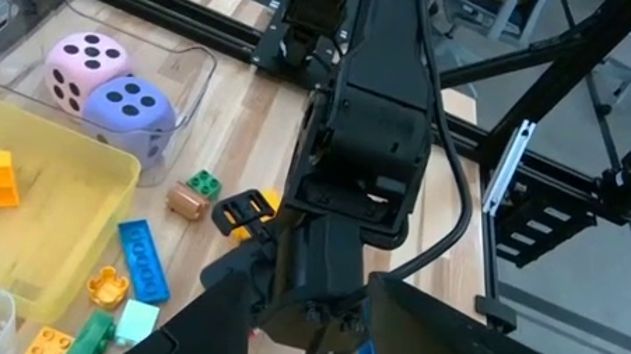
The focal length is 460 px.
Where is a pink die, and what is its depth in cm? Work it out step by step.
Pixel: (90, 59)
Endpoints: (50, 93), (115, 40)
Span in the image = √((115 - 50)² + (93 - 40)²) = 84 px
Physical span ≈ 10.3 cm
Distance = focal length · physical span / span in the image = 460 · 10.3 / 84 = 56.4 cm
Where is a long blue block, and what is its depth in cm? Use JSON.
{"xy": [136, 239], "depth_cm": 49.0}
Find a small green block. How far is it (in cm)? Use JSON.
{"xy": [204, 183], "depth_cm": 55.2}
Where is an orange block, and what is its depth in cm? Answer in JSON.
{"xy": [49, 346], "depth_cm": 39.8}
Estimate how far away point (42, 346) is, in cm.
39.7
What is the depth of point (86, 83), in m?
0.514
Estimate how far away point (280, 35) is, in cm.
76.5
